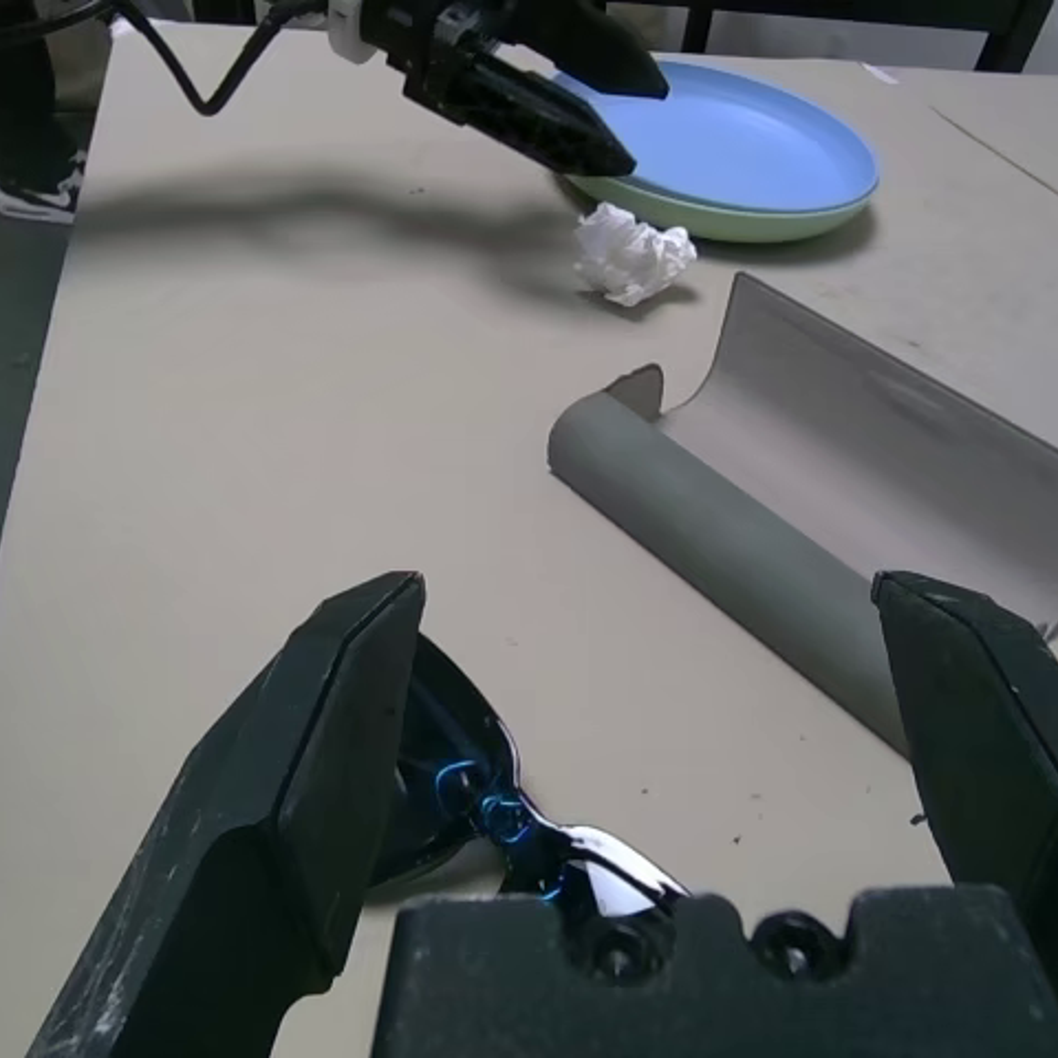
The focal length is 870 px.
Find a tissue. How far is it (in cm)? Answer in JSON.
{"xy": [631, 258], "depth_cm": 37.1}
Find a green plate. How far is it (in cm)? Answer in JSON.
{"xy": [710, 221], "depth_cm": 41.6}
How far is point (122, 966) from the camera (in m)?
0.06
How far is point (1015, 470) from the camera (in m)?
0.26
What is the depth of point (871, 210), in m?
0.51
